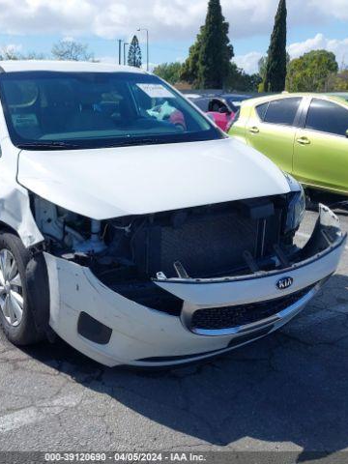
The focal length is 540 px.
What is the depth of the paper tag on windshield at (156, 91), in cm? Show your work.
Edges: (137, 84), (175, 96)
True size ≈ 35.8 cm
Apparent size = √((175 − 137)² + (96 − 84)²) = 40 px
Distance from the camera = focal length × true size / apparent size = 540 × 35.8 / 40 = 483.3 cm
